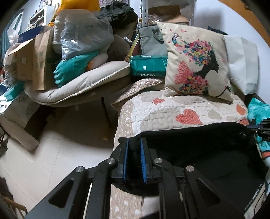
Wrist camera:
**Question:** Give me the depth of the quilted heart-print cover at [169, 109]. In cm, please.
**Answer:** 33.5 cm

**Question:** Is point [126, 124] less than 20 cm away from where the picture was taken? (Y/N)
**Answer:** N

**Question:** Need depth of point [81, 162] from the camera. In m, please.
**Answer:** 0.538 m

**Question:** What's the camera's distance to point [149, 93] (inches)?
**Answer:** 16.3 in

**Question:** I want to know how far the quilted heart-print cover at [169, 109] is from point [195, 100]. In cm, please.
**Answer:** 13.6 cm

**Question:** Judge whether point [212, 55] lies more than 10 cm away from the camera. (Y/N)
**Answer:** Y

